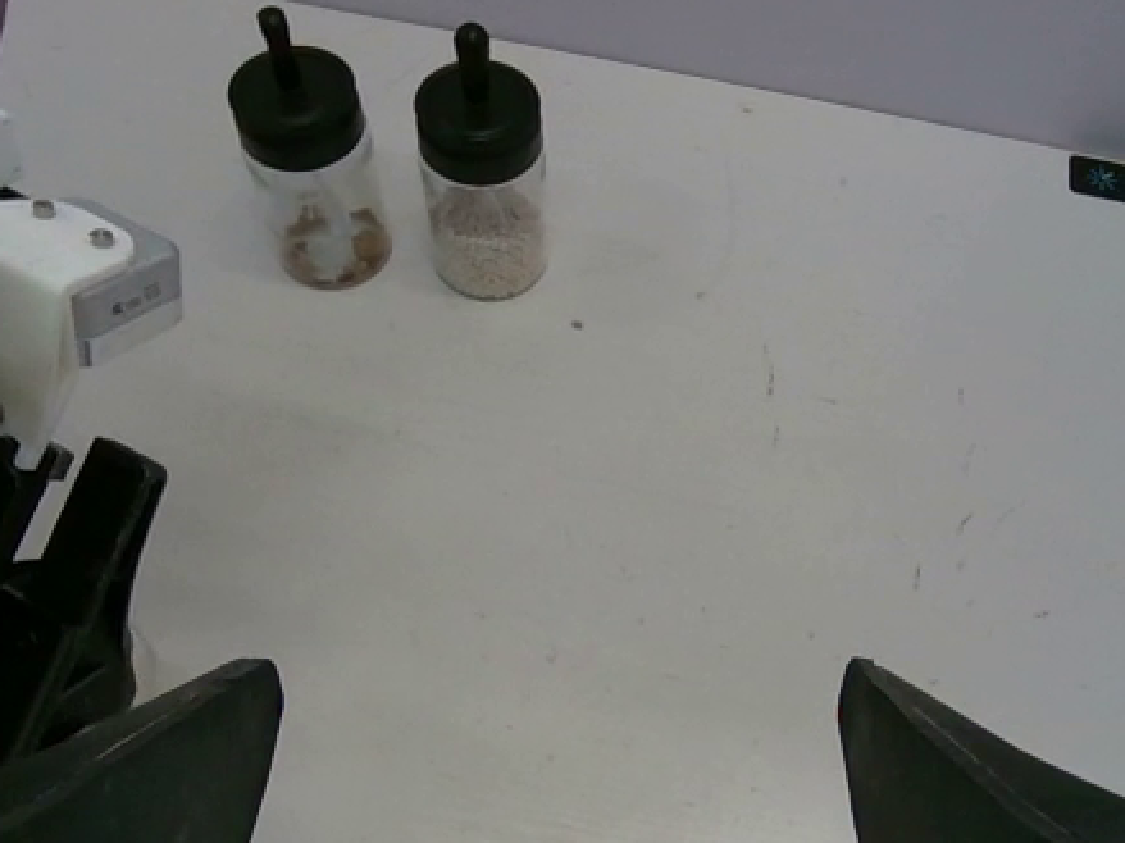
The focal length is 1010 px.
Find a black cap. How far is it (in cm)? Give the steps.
Pixel: (475, 103)
Endpoints: (434, 72), (521, 170)
Size in the image = sqrt((521 - 434)**2 + (170 - 72)**2) = 131 px
True size ~ 6.1 cm
Depth = focal length * true size / size in the image = 1010 * 6.1 / 131 = 47.0 cm
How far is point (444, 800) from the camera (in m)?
0.45
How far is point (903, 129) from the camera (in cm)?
64.0
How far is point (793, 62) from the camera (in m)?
0.63
